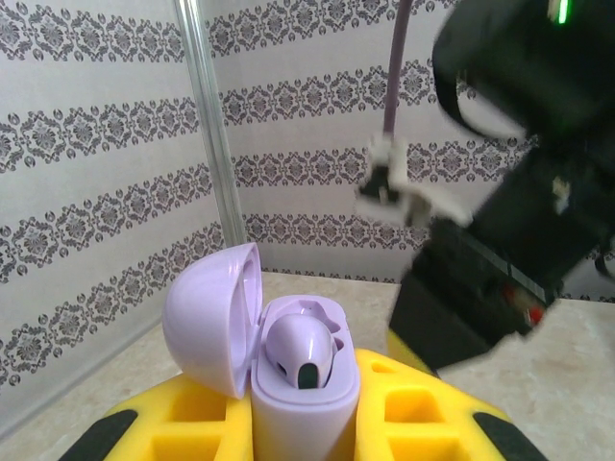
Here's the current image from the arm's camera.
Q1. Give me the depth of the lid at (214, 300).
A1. roughly 6.5 centimetres

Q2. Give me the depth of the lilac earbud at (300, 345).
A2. roughly 6.4 centimetres

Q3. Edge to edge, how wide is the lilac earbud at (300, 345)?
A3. roughly 1.3 centimetres

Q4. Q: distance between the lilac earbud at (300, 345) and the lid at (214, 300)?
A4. roughly 1.7 centimetres

